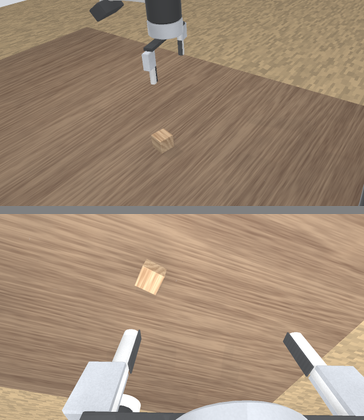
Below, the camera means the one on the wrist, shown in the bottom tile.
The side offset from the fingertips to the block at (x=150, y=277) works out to 6.3 centimeters to the left.
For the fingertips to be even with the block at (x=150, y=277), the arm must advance 11.0 centimeters.
